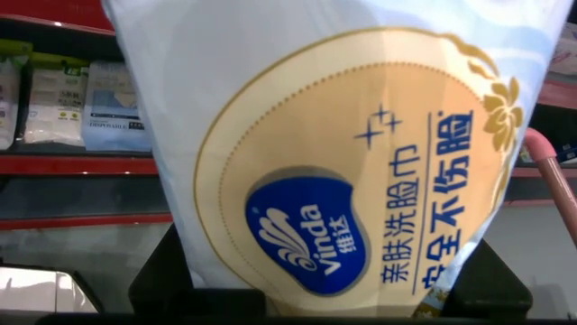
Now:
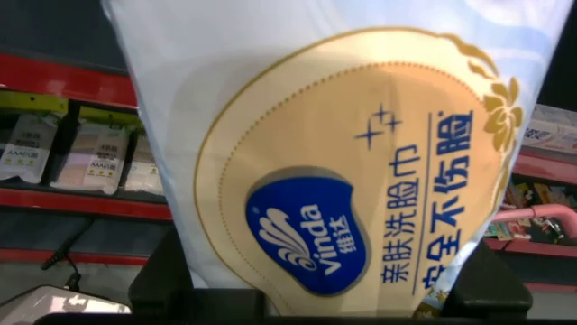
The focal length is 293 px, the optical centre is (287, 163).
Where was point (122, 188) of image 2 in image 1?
[21, 140]
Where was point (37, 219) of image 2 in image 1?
out of view
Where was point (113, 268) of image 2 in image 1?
[42, 233]
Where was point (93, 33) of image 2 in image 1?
out of view
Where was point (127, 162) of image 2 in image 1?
[24, 107]
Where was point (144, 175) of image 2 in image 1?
[51, 122]
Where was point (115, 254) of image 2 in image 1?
[42, 217]
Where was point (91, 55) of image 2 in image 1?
out of view
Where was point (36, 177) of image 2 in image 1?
out of view
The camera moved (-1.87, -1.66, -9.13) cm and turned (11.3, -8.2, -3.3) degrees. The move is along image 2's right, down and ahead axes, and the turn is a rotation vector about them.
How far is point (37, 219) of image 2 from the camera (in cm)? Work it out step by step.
Match in image 1: out of view, so can't triangulate
Depth by eye ≈ 95.0 cm
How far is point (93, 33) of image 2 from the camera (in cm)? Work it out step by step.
Match in image 1: out of view, so can't triangulate
Depth by eye ≈ 38.7 cm
